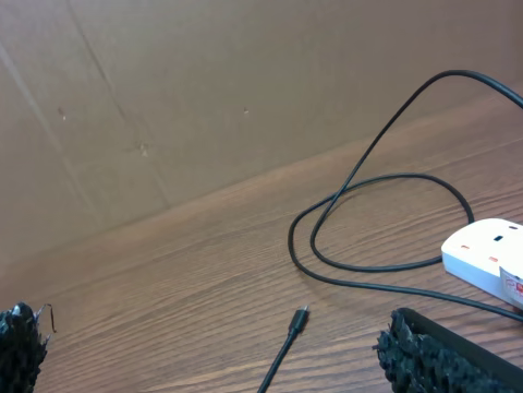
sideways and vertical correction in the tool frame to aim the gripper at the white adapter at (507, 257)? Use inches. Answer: The gripper should go 8.1 inches right and 2.9 inches down.
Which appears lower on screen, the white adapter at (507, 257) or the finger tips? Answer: The finger tips are lower in the image.
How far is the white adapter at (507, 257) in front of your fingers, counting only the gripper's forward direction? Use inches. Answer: Roughly 5.5 inches ahead of the tips.
